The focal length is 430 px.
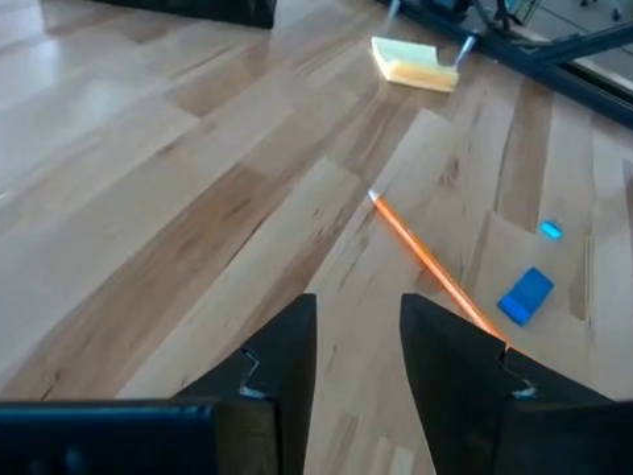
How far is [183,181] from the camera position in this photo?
0.278 m

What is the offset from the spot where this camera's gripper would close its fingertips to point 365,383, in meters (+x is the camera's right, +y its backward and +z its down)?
(0.013, -0.115, 0.057)

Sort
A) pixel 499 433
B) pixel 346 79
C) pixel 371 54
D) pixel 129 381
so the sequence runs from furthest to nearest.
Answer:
pixel 371 54, pixel 346 79, pixel 129 381, pixel 499 433

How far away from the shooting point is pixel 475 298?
0.281 m

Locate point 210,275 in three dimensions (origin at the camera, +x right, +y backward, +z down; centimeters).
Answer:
(-5.9, -24.0, 2.1)

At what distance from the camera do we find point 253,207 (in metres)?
0.280

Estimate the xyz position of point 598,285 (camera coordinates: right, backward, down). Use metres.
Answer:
(0.218, -0.322, 0.037)

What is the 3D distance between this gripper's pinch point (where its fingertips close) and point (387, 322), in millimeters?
148

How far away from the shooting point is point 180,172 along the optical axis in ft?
0.928

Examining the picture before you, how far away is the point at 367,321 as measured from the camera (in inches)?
9.77

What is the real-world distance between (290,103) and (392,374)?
0.789 ft

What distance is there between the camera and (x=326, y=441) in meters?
0.200

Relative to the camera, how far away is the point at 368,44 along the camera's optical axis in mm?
481

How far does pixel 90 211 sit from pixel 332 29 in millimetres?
355

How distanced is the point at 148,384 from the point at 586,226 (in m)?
0.367

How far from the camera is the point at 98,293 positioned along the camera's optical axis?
8.48 inches

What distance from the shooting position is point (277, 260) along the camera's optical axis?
0.849 feet

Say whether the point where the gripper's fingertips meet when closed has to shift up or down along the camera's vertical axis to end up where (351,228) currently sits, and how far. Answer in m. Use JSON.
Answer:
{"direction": "up", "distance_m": 0.026}

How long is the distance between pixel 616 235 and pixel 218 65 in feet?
1.259

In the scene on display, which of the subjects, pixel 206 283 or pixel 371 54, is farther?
pixel 371 54

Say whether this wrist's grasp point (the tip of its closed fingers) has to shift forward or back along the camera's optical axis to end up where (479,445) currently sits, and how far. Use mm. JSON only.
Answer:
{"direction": "back", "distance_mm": 43}

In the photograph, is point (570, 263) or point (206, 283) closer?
point (206, 283)

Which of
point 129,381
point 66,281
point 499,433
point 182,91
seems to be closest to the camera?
point 499,433

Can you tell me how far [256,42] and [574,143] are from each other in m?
0.359

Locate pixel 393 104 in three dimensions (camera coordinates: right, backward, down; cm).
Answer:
(7.4, -41.1, -12.8)

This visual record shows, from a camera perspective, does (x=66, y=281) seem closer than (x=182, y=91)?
Yes

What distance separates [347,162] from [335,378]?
175 mm
